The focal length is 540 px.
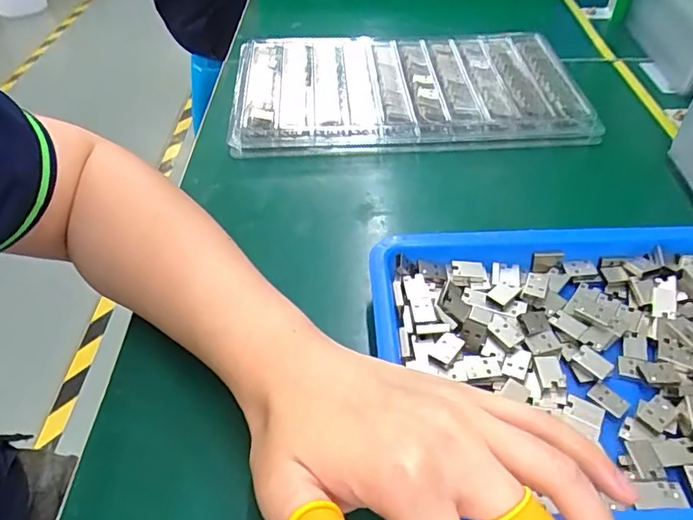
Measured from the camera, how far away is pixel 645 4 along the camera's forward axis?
57.2cm

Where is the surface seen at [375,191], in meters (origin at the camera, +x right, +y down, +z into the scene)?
(0.022, -0.051, 0.402)

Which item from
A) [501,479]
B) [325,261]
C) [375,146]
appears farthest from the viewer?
[375,146]

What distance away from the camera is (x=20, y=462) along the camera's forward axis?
1.352ft

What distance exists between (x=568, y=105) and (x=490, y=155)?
0.264 ft

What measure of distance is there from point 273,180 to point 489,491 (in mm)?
295

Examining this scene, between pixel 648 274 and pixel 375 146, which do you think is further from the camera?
pixel 375 146

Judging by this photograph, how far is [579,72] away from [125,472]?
1.703 ft

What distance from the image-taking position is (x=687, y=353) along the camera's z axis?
0.912 ft

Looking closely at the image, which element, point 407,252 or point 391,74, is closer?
point 407,252

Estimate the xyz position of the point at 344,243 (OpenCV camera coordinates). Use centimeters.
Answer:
(-0.1, -1.1, 37.1)

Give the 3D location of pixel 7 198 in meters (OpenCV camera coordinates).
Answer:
(-0.169, -0.031, 0.270)

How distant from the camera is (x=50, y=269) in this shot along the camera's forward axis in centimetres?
124.7

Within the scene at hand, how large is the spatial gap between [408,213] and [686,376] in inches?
7.54

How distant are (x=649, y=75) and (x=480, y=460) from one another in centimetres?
49.1

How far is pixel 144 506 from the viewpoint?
241 mm

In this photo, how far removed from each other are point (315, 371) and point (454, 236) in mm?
140

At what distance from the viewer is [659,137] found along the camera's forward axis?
1.457 ft

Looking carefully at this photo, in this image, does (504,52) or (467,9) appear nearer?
(504,52)

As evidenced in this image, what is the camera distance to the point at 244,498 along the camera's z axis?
237 millimetres

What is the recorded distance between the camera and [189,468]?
0.249 metres

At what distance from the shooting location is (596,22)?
61.8 cm

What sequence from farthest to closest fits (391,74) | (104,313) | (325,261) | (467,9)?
(104,313), (467,9), (391,74), (325,261)
